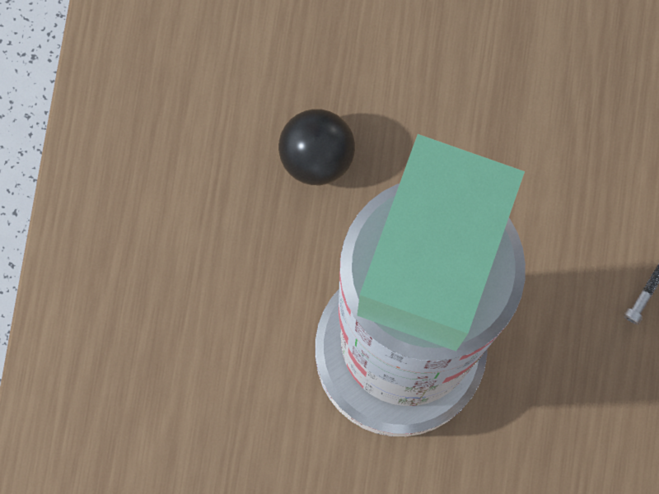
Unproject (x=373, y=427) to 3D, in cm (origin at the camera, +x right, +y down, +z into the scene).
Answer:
(2.2, 8.9, 85.2)

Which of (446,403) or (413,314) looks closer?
(413,314)

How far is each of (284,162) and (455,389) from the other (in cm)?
14.4

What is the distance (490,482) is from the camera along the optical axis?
879 millimetres

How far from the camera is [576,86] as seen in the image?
91.3cm

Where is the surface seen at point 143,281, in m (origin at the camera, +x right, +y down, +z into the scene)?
(-0.096, 0.018, 0.896)

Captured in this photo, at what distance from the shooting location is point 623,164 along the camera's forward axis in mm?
906

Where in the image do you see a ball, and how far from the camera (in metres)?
(316, 146), 0.868 metres

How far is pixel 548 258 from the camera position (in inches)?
35.35

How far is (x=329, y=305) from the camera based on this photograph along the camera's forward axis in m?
0.86

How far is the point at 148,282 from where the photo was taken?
35.27 inches

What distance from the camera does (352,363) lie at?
0.80m

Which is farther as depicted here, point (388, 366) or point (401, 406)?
point (401, 406)

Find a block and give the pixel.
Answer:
(439,243)

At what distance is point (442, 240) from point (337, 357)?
0.30 meters

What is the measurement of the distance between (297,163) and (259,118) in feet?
0.16

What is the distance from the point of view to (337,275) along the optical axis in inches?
35.29

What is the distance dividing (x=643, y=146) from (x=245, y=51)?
21.5 cm
